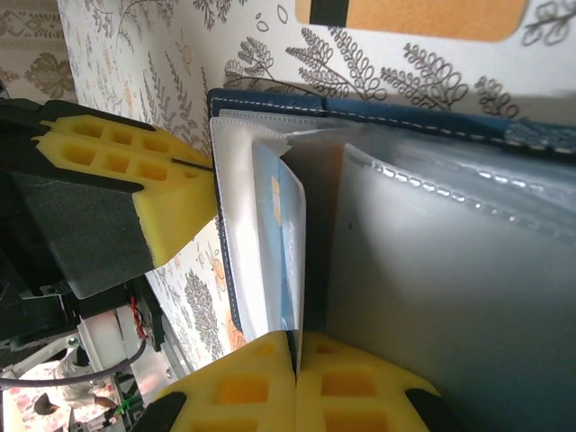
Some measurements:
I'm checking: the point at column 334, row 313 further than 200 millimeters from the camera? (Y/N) N
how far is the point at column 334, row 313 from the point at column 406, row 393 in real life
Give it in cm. 2.8
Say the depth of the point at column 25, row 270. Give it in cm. 13.2
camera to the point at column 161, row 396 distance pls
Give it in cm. 6.2
